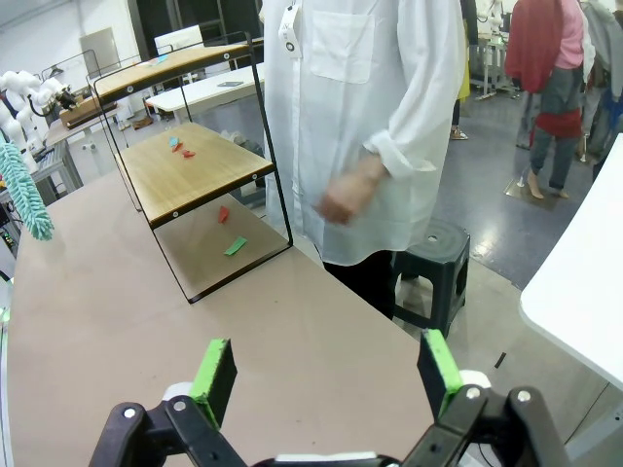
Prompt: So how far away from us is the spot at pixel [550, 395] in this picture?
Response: ~101.8 cm.

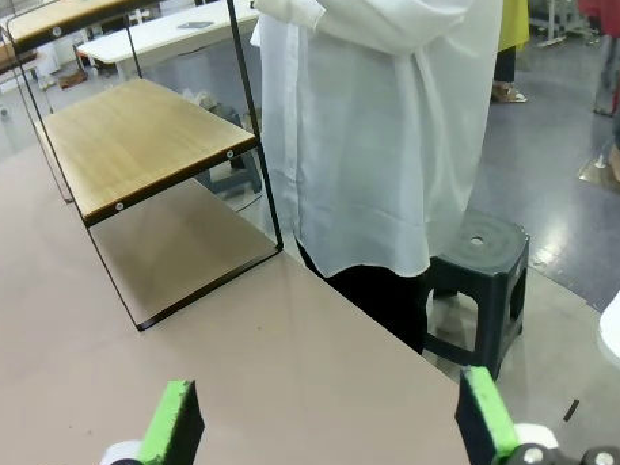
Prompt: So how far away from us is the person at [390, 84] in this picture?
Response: ~59.4 cm.

